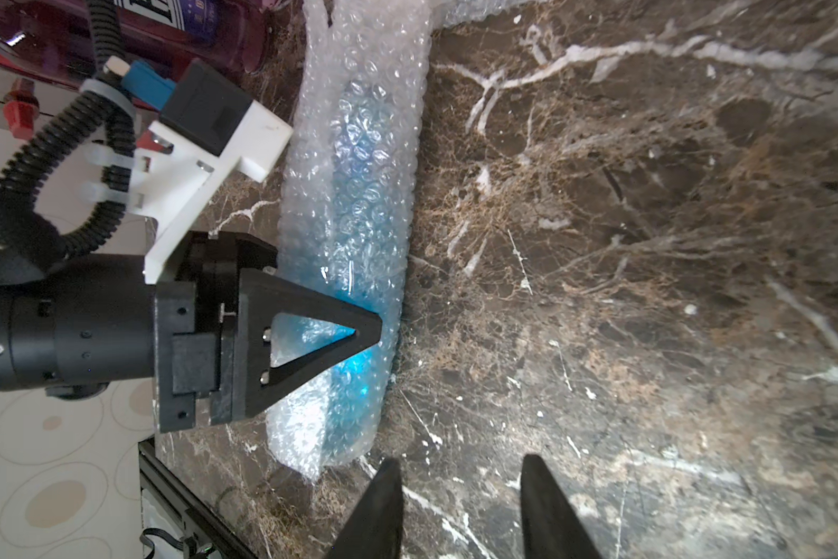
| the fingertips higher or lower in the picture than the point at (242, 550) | Higher |
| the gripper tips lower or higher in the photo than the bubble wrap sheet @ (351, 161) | Lower |
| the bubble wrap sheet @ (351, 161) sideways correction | Left 0.060 meters |
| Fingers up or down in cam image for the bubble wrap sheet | Up |
